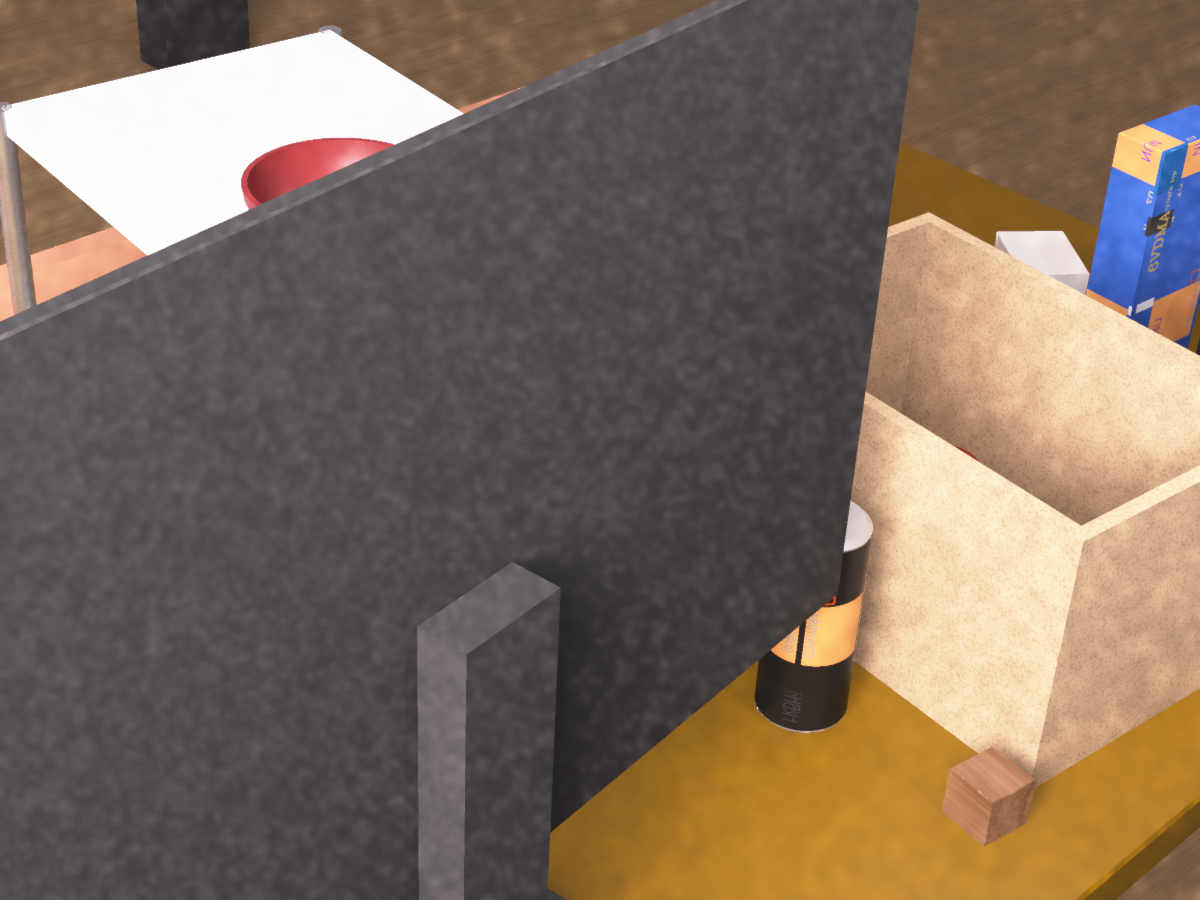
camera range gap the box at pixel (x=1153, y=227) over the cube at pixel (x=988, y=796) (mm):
344
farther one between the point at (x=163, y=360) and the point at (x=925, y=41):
point at (x=925, y=41)
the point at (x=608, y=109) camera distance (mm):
749
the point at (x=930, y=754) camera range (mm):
1148
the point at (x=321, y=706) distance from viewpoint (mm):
750
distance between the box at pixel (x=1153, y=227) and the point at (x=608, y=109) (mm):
770
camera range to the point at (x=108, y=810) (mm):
675
